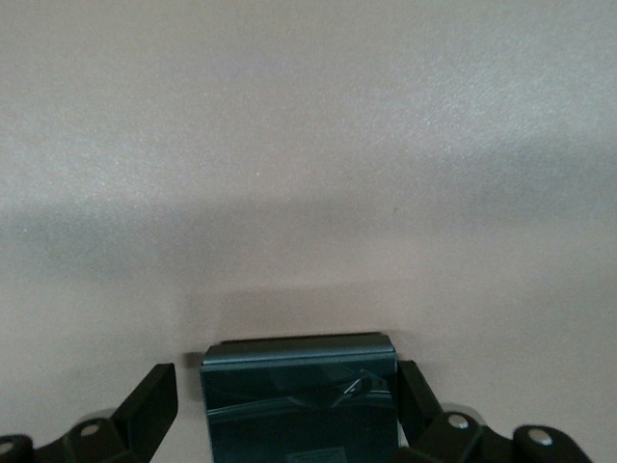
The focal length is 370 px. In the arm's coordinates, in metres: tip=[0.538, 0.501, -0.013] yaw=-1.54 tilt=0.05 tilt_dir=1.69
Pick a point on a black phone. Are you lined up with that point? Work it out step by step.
Black phone: at (300, 404)
Where the gripper would land: (286, 368)
Gap right in the image ≈ 0.009 m
Gap up in the image ≈ 0.001 m
Image right, in the arm's axes = (cos(yaw), sin(yaw)) = (cos(-1.54), sin(-1.54)) = (0.031, -1.000)
Image up, in the arm's axes = (-sin(yaw), cos(yaw)) = (1.000, 0.031)
Move = gap right × image right + gap up × image up = 0.009 × (0.031, -1.000) + 0.001 × (1.000, 0.031) = (0.001, -0.009) m
Goal = tip + move = (0.538, 0.501) + (0.001, -0.009) = (0.539, 0.492) m
Distance to move = √(0.001² + (-0.009)²) = 0.009 m
Lined up (within 0.02 m)? 0.009 < 0.02, so yes
